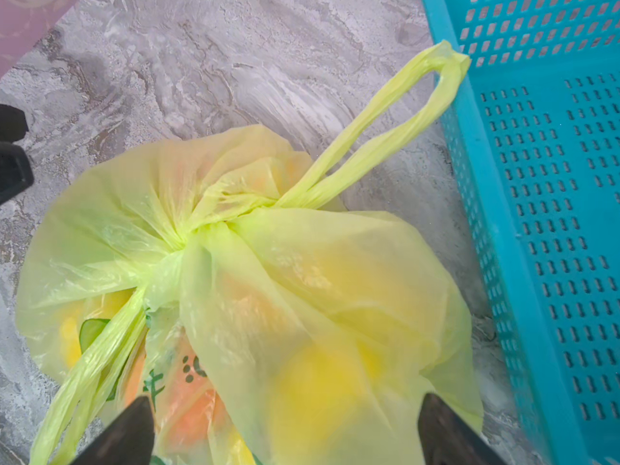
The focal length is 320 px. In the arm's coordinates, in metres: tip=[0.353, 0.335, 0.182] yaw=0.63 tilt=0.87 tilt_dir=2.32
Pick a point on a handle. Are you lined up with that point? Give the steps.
Handle: at (314, 190)
Going straight down, the gripper lands at: (294, 400)
Gap right in the picture ≈ 0.012 m
Gap up in the picture ≈ 0.093 m
Picture right, in the arm's axes = (cos(yaw), sin(yaw)) = (cos(0.63), sin(0.63)) = (0.808, 0.589)
Picture up, in the arm's axes = (-sin(yaw), cos(yaw)) = (-0.589, 0.808)
Move = gap right × picture right + gap up × picture up = 0.012 × (0.808, 0.589) + 0.093 × (-0.589, 0.808) = (-0.045, 0.082) m
Target = tip + move = (0.353, 0.335) + (-0.045, 0.082) = (0.308, 0.417) m
Length of the move = √((-0.045)² + 0.082²) = 0.094 m
Lined up (within 0.02 m)? 0.094 ≥ 0.02, so no
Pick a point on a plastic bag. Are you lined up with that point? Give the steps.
Plastic bag: at (278, 312)
Going straight down, the gripper lands at: (294, 400)
Gap right in the picture ≈ -0.005 m
Gap up in the picture ≈ 0.032 m
Picture right, in the arm's axes = (cos(yaw), sin(yaw)) = (cos(0.63), sin(0.63)) = (0.808, 0.589)
Picture up, in the arm's axes = (-sin(yaw), cos(yaw)) = (-0.589, 0.808)
Move = gap right × picture right + gap up × picture up = -0.005 × (0.808, 0.589) + 0.032 × (-0.589, 0.808) = (-0.023, 0.023) m
Target = tip + move = (0.353, 0.335) + (-0.023, 0.023) = (0.330, 0.358) m
Length of the move = √((-0.023)² + 0.023²) = 0.033 m
Lined up (within 0.02 m)? 0.033 ≥ 0.02, so no
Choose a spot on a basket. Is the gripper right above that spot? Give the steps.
Basket: at (593, 122)
Going straight down, the gripper lands at: (294, 400)
Gap right in the picture ≈ 0.248 m
Gap up in the picture ≈ 0.193 m
Picture right, in the arm's axes = (cos(yaw), sin(yaw)) = (cos(0.63), sin(0.63)) = (0.808, 0.589)
Picture up, in the arm's axes = (-sin(yaw), cos(yaw)) = (-0.589, 0.808)
Move = gap right × picture right + gap up × picture up = 0.248 × (0.808, 0.589) + 0.193 × (-0.589, 0.808) = (0.087, 0.302) m
Target = tip + move = (0.353, 0.335) + (0.087, 0.302) = (0.440, 0.637) m
Length of the move = √(0.087² + 0.302²) = 0.314 m
Lined up (within 0.02 m)? 0.314 ≥ 0.02, so no
